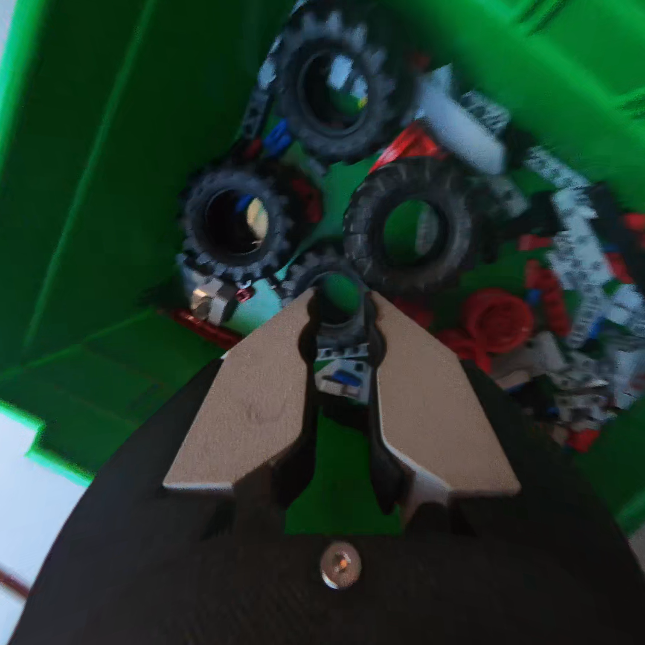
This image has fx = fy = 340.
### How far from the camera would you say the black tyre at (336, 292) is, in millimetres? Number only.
189

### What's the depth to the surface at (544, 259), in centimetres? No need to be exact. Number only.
18

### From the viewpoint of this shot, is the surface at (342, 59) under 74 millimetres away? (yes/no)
no

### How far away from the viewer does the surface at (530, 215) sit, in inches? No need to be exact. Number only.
7

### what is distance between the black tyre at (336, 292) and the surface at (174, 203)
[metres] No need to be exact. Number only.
0.09

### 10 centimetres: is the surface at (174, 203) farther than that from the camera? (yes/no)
yes

